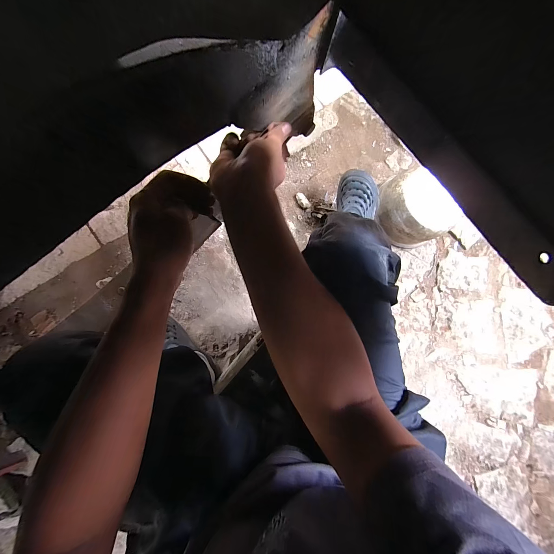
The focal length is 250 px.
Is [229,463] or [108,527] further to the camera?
[229,463]

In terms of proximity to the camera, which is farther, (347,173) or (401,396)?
(347,173)

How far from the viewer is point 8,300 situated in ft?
2.292

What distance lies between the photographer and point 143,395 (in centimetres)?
26.2

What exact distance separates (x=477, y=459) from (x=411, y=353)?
1.219ft

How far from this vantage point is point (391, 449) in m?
0.197

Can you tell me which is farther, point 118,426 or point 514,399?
point 514,399

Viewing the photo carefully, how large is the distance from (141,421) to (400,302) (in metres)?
0.762

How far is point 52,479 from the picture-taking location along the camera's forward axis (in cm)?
21.2

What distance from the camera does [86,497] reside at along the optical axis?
0.221 meters

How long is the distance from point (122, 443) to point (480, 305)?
0.990m

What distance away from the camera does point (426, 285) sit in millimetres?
814

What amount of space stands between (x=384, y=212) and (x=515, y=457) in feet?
2.810

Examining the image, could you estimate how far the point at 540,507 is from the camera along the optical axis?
77.6 cm

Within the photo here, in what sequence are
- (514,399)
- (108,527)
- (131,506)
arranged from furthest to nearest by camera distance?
(514,399), (131,506), (108,527)

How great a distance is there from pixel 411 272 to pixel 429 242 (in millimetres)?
117

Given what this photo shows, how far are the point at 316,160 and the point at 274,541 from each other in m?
0.851

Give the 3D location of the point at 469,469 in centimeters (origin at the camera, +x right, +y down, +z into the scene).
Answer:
(58.3, 58.5, 76.6)

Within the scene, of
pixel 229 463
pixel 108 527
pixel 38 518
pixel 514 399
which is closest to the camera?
pixel 38 518

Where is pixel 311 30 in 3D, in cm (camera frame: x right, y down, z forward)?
(3.2, -23.1, 23.7)

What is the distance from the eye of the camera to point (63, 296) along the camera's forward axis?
71.2cm

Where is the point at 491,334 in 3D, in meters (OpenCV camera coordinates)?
(0.683, 0.184, 0.805)

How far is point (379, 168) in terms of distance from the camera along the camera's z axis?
0.817m
